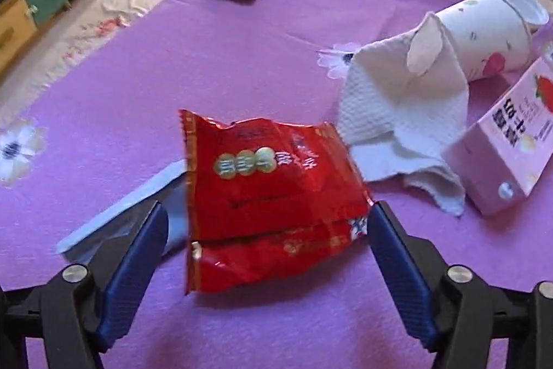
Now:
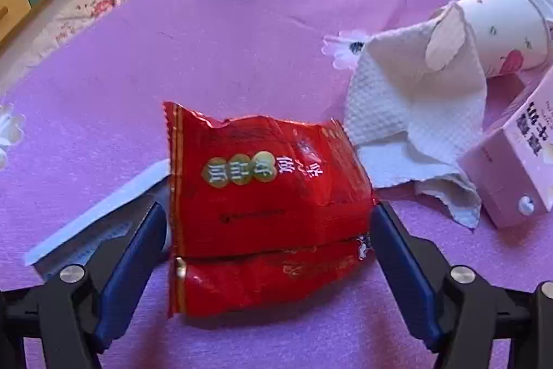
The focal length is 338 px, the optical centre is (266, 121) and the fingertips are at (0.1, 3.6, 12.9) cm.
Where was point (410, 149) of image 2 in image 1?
[398, 147]
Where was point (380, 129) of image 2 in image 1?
[370, 130]
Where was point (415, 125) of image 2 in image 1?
[401, 125]
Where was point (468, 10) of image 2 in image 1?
[449, 19]
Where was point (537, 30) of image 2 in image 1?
[518, 32]
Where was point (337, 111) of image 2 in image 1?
[330, 116]
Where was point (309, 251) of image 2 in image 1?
[306, 231]
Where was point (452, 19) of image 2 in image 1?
[430, 28]
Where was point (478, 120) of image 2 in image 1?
[462, 118]
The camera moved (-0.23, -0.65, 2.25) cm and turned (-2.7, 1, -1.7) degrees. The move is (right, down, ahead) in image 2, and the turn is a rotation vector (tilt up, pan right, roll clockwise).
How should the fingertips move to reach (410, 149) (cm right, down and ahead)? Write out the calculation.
Match in image 1: (398, 147)
Lens distortion: too large to triangulate
Depth by eye ~ 15.5 cm
Right of the camera ~ 7.1 cm
Down from the camera ~ 1.4 cm
Offset = (right, down, depth) - fingertips = (7.1, 1.4, 15.5) - (0.1, 3.6, 12.9) = (7.0, -2.2, 2.6) cm
Between the fingers? no
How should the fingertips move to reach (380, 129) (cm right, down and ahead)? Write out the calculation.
Match in image 1: (370, 130)
Lens distortion: too large to triangulate
Depth by eye ~ 16.4 cm
Right of the camera ~ 5.8 cm
Down from the camera ~ 0.4 cm
Offset = (right, down, depth) - fingertips = (5.8, 0.4, 16.4) - (0.1, 3.6, 12.9) = (5.7, -3.2, 3.5) cm
Between the fingers? no
